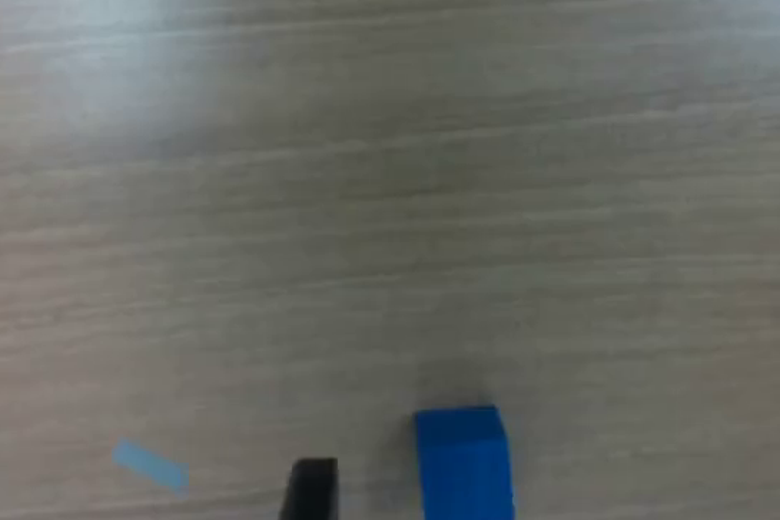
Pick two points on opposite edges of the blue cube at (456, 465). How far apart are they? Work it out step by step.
Real size ~ 2.5 cm
Opposite edges: (420, 468), (508, 462)
Apparent size = sqrt((508 - 420)**2 + (468 - 462)**2) = 88 px
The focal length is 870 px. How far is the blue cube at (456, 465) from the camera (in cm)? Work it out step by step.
Distance = focal length * real size / apparent size = 870 * 2.5 / 88 = 24.7 cm
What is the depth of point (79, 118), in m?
0.258
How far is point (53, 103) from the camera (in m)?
0.257
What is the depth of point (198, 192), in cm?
26.1
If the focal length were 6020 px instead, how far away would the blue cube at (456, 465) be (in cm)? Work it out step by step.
Distance = focal length * real size / apparent size = 6020 * 2.5 / 88 = 171.0 cm
